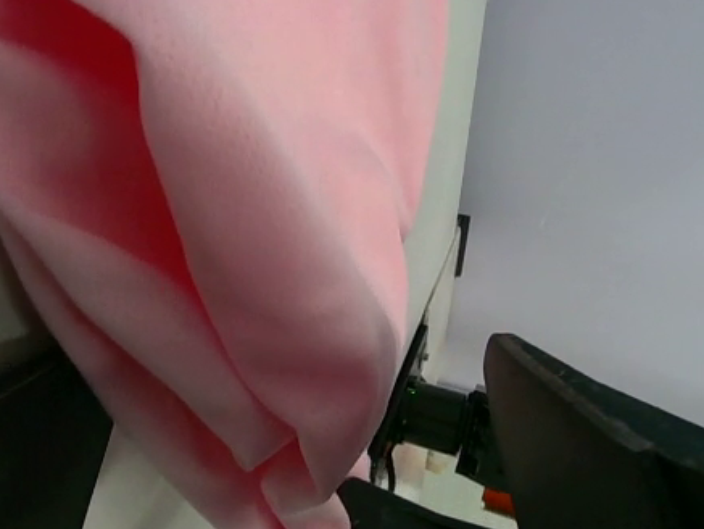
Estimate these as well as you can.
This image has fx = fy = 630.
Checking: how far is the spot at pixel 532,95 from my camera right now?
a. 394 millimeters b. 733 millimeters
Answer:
b
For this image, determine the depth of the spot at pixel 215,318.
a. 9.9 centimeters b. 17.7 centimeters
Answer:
a
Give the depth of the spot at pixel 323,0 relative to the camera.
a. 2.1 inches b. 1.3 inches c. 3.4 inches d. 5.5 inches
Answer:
d
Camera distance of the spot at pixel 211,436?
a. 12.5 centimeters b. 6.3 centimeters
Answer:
a
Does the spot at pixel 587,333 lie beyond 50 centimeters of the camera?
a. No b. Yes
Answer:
b
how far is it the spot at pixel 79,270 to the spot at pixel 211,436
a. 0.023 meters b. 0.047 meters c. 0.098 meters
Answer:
b
